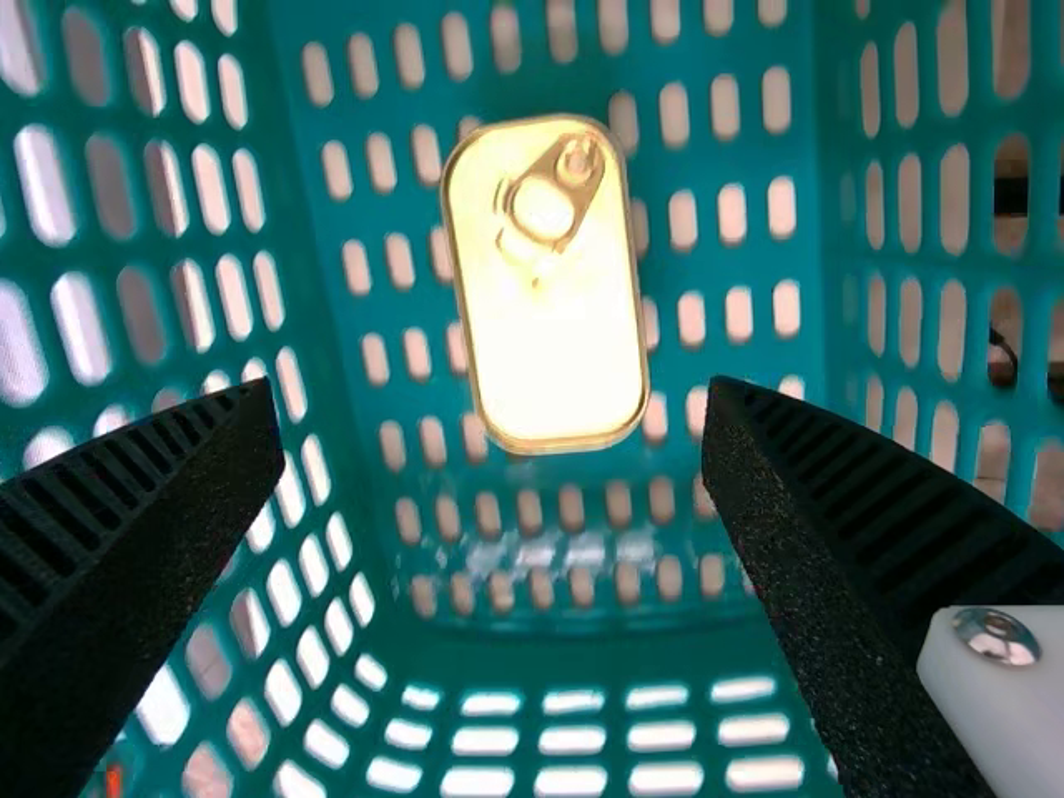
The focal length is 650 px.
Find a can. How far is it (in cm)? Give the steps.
Position in the image: (551, 333)
Edge pixels: (524, 120), (566, 453)
Size in pixels = sqrt((566 - 524)^2 + (453 - 120)^2) = 336 px
True size ≈ 10.4 cm
Depth = focal length * true size / size in pixels = 650 * 10.4 / 336 = 20.1 cm
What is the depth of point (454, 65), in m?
0.237
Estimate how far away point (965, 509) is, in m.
0.083
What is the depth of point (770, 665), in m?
0.258
